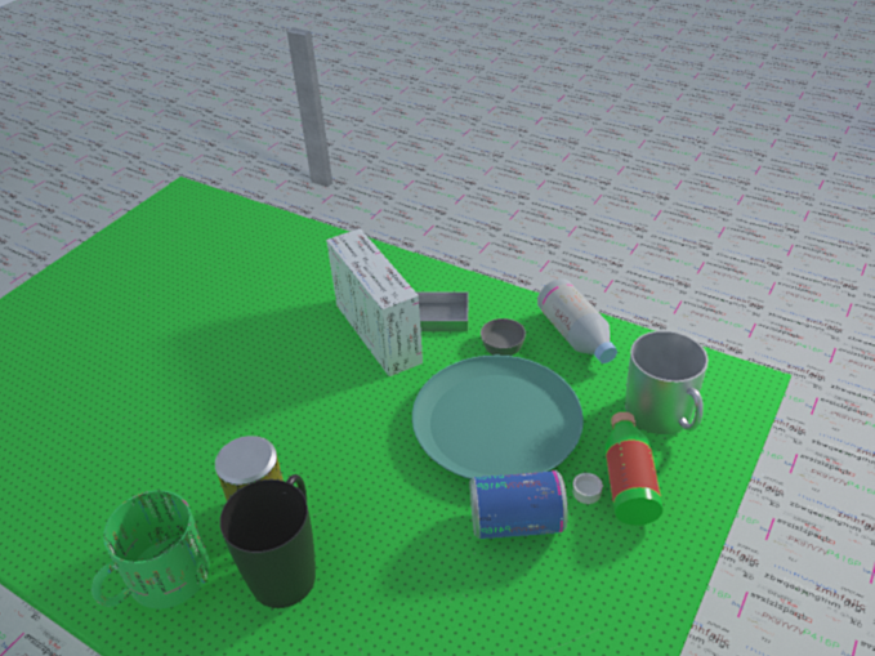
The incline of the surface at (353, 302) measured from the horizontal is 90 deg.
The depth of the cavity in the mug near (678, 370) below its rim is 10.4 cm.
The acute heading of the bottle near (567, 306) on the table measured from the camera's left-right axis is 66 deg.
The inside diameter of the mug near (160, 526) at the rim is 9.5 cm.
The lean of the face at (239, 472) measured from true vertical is 89 deg.
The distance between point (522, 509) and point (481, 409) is 22.6 cm.
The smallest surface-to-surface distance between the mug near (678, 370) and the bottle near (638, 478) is 1.4 cm.
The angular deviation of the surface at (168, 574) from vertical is 0 deg.
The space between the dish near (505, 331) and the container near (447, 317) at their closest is 2.8 cm.
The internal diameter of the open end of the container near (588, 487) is 3.2 cm.
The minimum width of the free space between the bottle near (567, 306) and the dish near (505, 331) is 4.5 cm.
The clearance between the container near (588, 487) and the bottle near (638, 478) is 1.1 cm.
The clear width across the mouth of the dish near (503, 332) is 6.6 cm.
